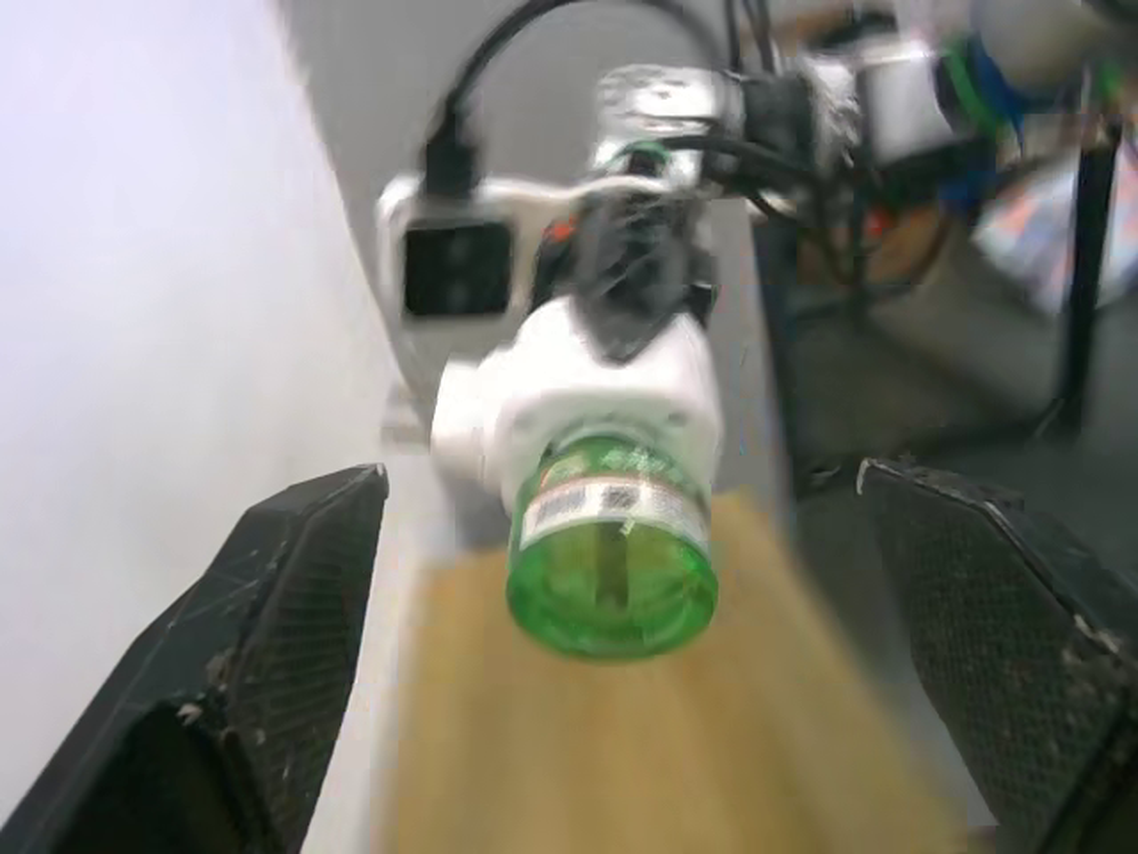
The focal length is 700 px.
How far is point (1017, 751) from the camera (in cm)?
6.9
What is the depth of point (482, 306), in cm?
24.9
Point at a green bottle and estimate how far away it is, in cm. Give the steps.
Pixel: (630, 507)
Edges: (612, 433), (612, 659)
Apparent size = 659 - 433 = 226 px
Physical size: about 4.6 cm
Distance = focal length * physical size / apparent size = 700 * 4.6 / 226 = 14.2 cm
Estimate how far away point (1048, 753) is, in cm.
6.6
